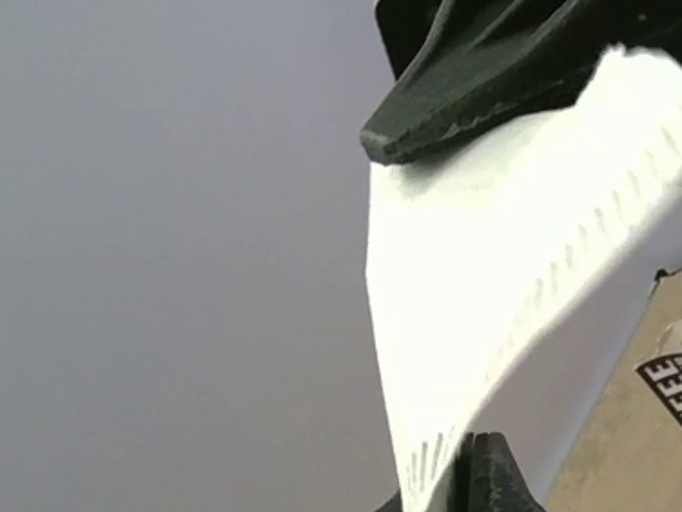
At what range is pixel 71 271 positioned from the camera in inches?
30.41

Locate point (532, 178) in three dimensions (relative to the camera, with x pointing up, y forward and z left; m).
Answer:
(0.012, 0.115, -0.029)

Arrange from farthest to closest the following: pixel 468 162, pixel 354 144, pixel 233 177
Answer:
pixel 354 144, pixel 233 177, pixel 468 162

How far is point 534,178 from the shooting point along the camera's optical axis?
0.377ft

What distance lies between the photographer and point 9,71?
80.5 centimetres

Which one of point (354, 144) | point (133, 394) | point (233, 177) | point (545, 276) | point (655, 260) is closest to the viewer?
point (545, 276)

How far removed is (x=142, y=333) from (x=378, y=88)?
0.413m

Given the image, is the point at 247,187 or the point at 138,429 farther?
the point at 247,187

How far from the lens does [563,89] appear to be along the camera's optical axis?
0.125 meters

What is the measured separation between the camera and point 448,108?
0.120m

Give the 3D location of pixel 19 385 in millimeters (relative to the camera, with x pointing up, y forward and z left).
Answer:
(-112, 726, 266)

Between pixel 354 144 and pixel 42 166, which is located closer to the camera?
pixel 42 166

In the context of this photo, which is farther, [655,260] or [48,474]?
[655,260]

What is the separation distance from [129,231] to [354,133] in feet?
0.944

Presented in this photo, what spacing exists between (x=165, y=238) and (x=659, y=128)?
2.425ft

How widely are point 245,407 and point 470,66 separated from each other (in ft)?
2.297

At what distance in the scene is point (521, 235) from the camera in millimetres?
108

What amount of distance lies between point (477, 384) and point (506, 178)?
35 millimetres

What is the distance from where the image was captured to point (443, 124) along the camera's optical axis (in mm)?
120

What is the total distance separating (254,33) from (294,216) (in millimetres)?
219

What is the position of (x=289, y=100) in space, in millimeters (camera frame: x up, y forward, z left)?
(174, 931, 52)

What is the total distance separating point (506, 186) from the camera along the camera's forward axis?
4.61 inches

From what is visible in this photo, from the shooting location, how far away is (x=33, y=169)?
78.7cm
